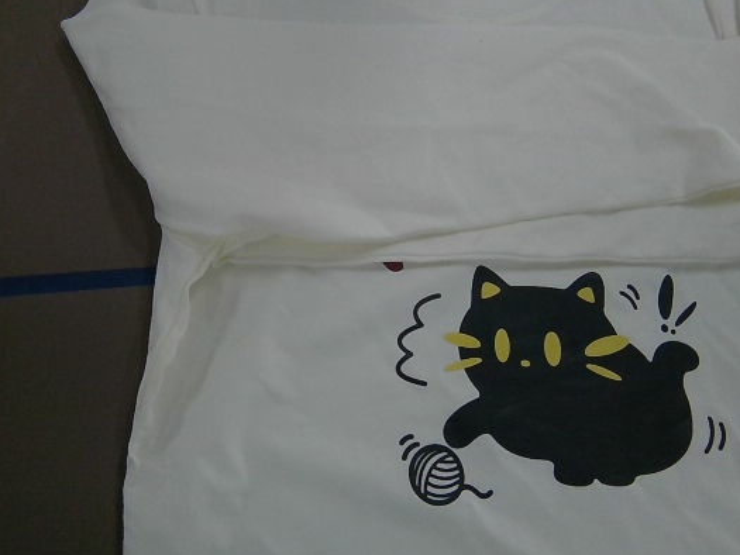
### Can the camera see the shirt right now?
yep

